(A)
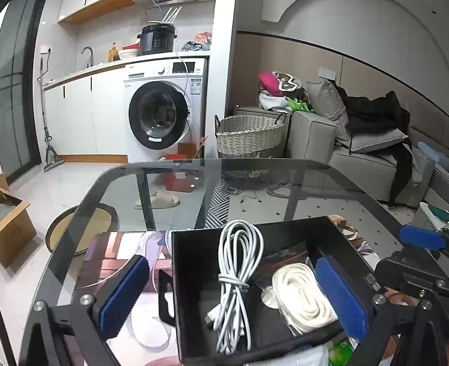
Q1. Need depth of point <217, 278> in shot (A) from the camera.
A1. Around 8.1 inches.

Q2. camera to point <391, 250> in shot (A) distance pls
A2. Around 9.9 inches.

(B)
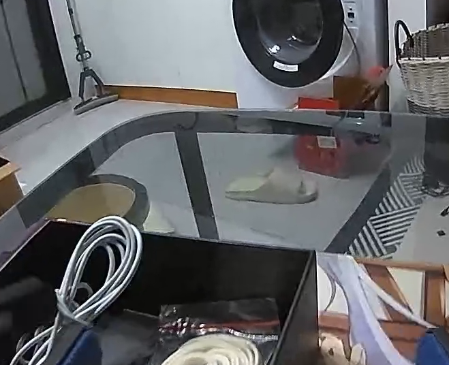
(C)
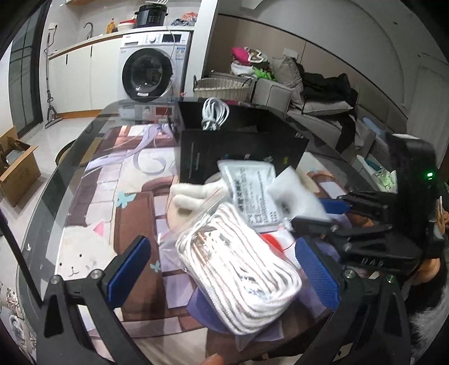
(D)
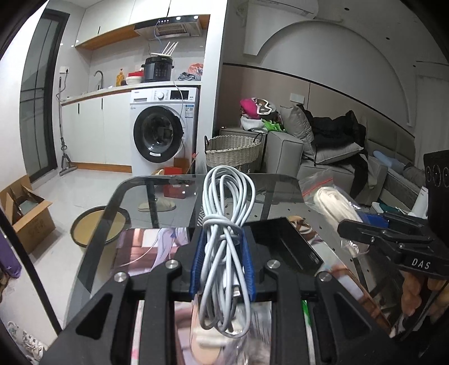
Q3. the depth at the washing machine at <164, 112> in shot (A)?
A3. Around 53.5 inches.

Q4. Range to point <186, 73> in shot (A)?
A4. Around 45.5 inches.

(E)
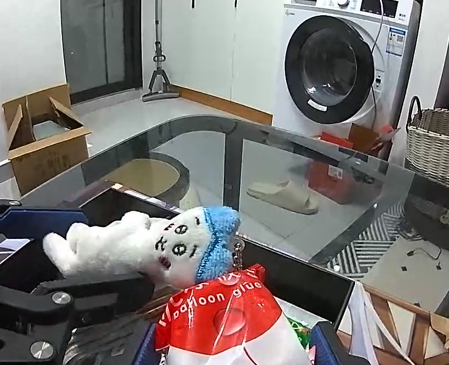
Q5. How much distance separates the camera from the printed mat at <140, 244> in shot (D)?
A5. Around 11.5 inches.

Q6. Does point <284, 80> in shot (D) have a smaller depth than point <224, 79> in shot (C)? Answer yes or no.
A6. No.

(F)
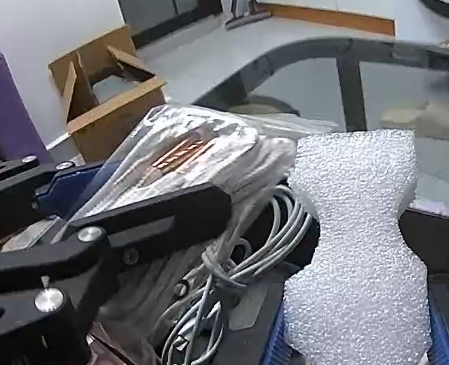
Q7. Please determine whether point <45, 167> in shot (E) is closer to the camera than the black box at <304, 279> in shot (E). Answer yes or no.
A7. No.

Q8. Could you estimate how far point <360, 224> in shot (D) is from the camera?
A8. Around 4.7 inches.

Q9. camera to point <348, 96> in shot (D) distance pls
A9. Around 63.2 inches.

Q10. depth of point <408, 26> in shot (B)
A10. Around 45.9 inches.

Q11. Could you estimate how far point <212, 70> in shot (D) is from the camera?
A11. Around 45.8 inches.

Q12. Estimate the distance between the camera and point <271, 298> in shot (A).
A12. Around 7.3 inches.

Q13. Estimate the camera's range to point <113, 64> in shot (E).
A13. Around 86.2 inches.

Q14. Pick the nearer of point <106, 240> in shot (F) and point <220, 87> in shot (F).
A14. Point <106, 240> in shot (F).

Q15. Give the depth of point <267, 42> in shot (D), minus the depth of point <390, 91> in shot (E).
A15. 11.0 inches.

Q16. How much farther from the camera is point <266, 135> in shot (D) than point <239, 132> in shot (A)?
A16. 20.4 inches.

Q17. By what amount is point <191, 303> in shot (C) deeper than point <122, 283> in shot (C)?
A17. Around 1.7 inches.

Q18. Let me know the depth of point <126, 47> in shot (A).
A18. Around 57.4 inches.

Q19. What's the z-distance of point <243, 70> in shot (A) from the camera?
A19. Around 63.2 inches.

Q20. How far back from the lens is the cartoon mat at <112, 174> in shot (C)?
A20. Around 7.8 inches.

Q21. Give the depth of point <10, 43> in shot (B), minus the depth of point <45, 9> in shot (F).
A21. 28.2 inches.

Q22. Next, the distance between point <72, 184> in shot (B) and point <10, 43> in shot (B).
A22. Around 79.2 inches.

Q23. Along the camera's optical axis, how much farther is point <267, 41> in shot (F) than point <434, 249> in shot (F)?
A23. Around 70.9 inches.

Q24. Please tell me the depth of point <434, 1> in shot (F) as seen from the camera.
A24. Around 46.3 inches.

